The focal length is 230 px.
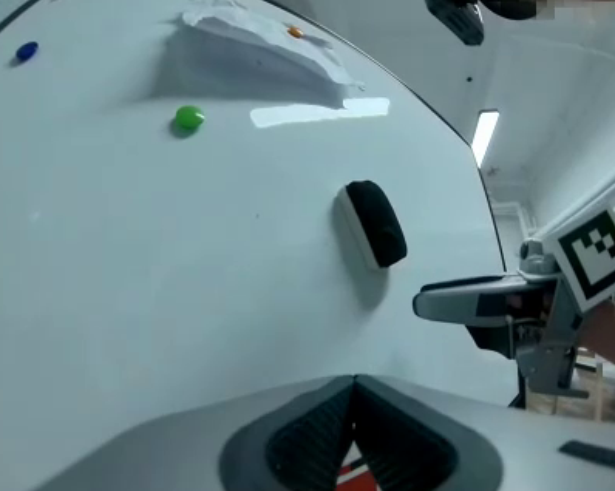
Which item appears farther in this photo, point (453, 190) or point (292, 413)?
point (453, 190)

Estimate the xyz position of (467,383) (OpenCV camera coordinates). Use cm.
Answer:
(26.6, 23.6, 29.8)

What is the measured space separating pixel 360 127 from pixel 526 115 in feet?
10.656

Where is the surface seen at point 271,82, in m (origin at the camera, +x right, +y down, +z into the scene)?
(-0.055, -0.219, 0.286)

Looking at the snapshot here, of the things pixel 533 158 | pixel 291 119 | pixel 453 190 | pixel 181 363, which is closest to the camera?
pixel 181 363

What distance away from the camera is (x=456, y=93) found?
2.001 metres

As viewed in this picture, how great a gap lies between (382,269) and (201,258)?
0.201 m

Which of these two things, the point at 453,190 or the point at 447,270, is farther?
the point at 453,190

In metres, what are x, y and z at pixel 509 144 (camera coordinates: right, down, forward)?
(2.670, -1.466, 2.349)

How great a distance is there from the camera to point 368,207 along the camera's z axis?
0.255 meters

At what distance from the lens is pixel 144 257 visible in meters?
0.167

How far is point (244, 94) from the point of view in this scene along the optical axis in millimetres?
259

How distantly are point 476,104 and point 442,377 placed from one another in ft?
10.029

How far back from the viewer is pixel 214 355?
0.548ft

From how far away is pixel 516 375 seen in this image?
1.359 feet

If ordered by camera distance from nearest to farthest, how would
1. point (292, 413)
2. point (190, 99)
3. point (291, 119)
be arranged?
point (292, 413), point (190, 99), point (291, 119)

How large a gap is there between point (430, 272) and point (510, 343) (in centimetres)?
19.1

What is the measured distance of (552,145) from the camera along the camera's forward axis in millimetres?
2058

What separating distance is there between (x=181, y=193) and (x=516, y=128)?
3.626 m

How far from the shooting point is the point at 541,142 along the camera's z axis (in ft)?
7.024

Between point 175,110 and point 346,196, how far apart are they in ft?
0.676

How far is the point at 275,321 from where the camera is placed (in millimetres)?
198

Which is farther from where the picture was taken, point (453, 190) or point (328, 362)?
point (453, 190)
